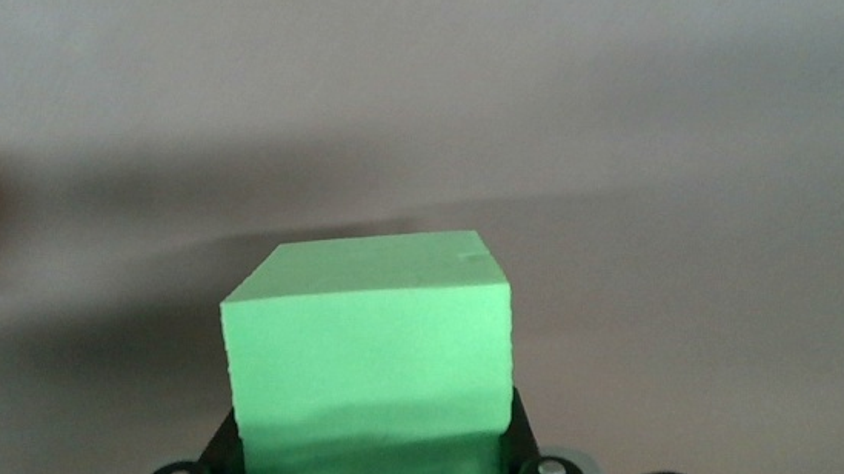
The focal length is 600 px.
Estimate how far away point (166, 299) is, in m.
0.252
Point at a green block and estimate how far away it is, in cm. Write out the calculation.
Pixel: (371, 343)
Edge pixels: (233, 405), (511, 387)
Span in the image = √((511 − 233)² + (405 − 387)²) = 279 px
Actual span ≈ 5.7 cm
Distance = focal length × actual span / span in the image = 600 × 5.7 / 279 = 12.3 cm
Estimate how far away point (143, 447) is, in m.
0.268
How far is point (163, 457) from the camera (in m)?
0.269
